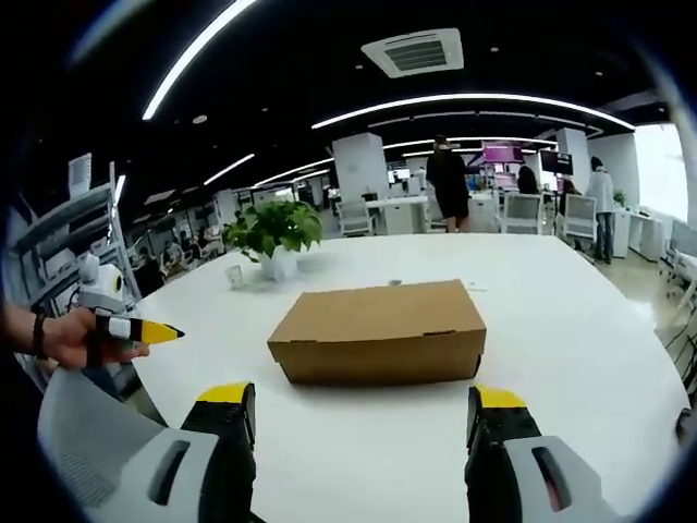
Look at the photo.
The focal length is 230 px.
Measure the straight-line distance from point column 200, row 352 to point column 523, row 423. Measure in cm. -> Around 59.8 centimetres
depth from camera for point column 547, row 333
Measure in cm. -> Around 30.7 centimetres
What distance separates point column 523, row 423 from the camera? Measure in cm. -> Around 5.8 centimetres
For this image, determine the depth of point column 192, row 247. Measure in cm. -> Around 469.2 centimetres
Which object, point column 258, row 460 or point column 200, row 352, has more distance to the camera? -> Point column 200, row 352
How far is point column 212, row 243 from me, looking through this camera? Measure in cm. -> Around 465.0 centimetres
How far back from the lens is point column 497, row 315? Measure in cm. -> Around 40.1 centimetres
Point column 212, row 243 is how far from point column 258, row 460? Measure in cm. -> Around 567.8 centimetres
